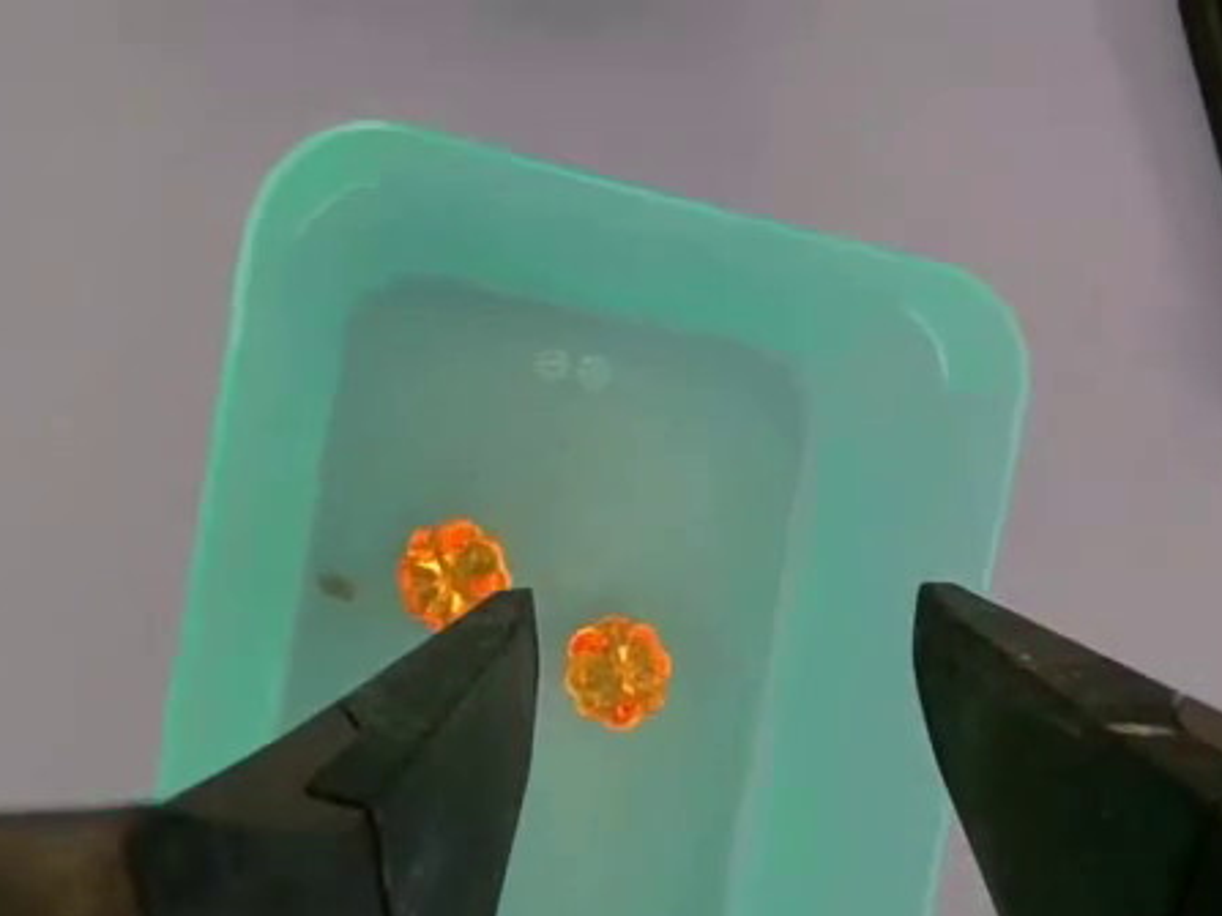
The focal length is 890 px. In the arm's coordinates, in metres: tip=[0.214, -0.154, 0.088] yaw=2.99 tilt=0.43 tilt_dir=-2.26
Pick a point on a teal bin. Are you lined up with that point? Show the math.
Teal bin: at (578, 359)
Going straight down, the gripper lands at: (590, 579)
Gap right in the picture ≈ -0.003 m
Gap up in the picture ≈ 0.049 m
Picture right, in the arm's axes = (cos(yaw), sin(yaw)) = (cos(2.99), sin(2.99)) = (-0.989, 0.151)
Picture up, in the arm's axes = (-sin(yaw), cos(yaw)) = (-0.151, -0.989)
Move = gap right × picture right + gap up × picture up = -0.003 × (-0.989, 0.151) + 0.049 × (-0.151, -0.989) = (-0.004, -0.049) m
Goal = tip + move = (0.214, -0.154) + (-0.004, -0.049) = (0.210, -0.203) m
Length of the move = √((-0.004)² + (-0.049)²) = 0.049 m
Lined up (within 0.02 m)? 0.049 ≥ 0.02, so no
